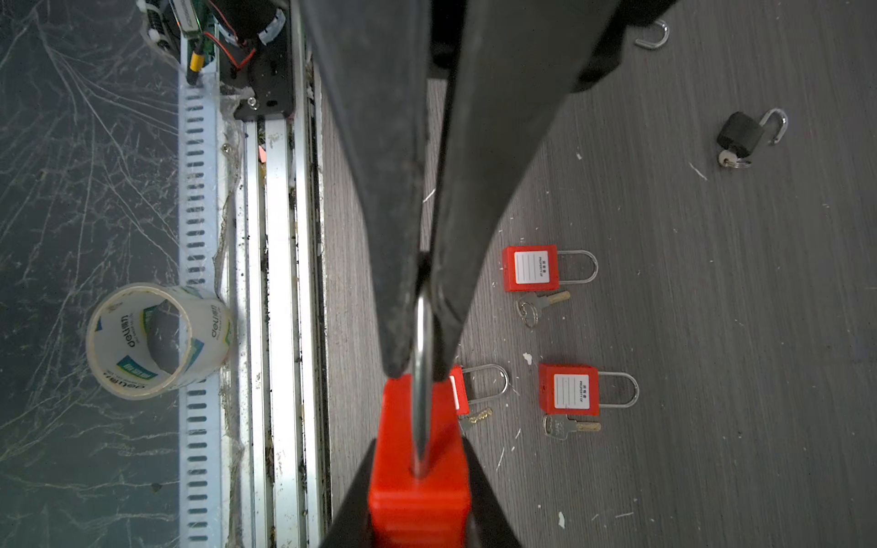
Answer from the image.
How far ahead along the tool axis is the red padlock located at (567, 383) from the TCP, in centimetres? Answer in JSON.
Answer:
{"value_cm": 14}
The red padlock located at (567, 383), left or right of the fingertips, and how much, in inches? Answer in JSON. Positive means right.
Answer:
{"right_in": 5}
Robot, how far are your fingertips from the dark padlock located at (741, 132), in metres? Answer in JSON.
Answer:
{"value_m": 0.41}
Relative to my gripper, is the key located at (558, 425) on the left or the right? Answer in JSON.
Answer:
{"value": "right"}
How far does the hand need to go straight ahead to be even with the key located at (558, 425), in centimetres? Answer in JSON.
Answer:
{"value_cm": 13}
